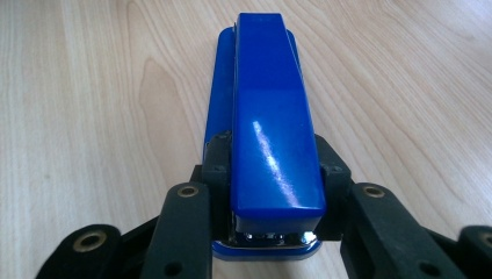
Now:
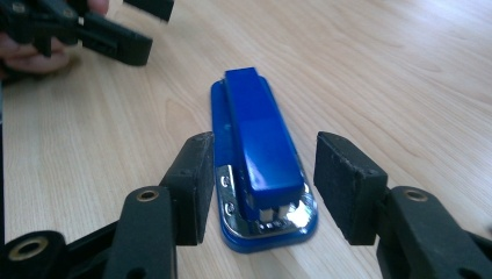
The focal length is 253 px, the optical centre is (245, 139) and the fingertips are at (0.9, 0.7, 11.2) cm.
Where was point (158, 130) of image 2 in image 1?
[127, 101]
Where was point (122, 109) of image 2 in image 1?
[85, 61]
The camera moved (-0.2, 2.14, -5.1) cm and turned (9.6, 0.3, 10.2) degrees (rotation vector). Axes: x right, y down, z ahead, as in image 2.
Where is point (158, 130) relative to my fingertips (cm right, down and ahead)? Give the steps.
Match in image 1: (127, 101)
Lens distortion: small
Without the rotation = (127, 101) rotated by (-9.6, -0.3, -10.2) degrees = (125, 165)
Disparity in y = 165 - 130 = 35 px
Pixels from centre = 165 - 139 = 26 px
Depth = (focal length * move down - pixels from centre * move ahead) / disparity = (253 * 2.14 - 26 * (-5.1)) / 35 = (541.42 - (-132.6)) / 35 = 674.02 / 35 = 19.3 cm
Right of the camera = (x - centre x) * depth / focal length = (158 - 245) * 19.3 / 253 = -6.6 cm
Down from the camera = (y - centre y) * depth / focal length = (130 - 139) * 19.3 / 253 = -0.7 cm
Offset = (right, down, depth) - fingertips = (-6.6, -0.7, 19.3) - (0.9, 0.7, 11.2) = (-7.5, -1.4, 8.1) cm
Between the fingers? no
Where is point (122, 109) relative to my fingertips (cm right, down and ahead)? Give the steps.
Match in image 1: (85, 61)
Lens distortion: small
Without the rotation = (85, 61) rotated by (-9.6, -0.3, -10.2) degrees = (80, 134)
Disparity in x = 80 - 122 = -42 px
Pixels from centre = 80 - 245 = -165 px
Depth = (focal length * move right - pixels from centre * move ahead) / disparity = (253 * (-0.2) - (-165) * (-5.1)) / (-42) = (-50.6 - 841.5) / (-42) = -892.1 / (-42) = 21.2 cm
Right of the camera = (x - centre x) * depth / focal length = (122 - 245) * 21.2 / 253 = -10.3 cm
Down from the camera = (y - centre y) * depth / focal length = (109 - 139) * 21.2 / 253 = -2.5 cm
Offset = (right, down, depth) - fingertips = (-10.3, -2.5, 21.2) - (0.9, 0.7, 11.2) = (-11.2, -3.2, 10.0) cm
Between the fingers? no
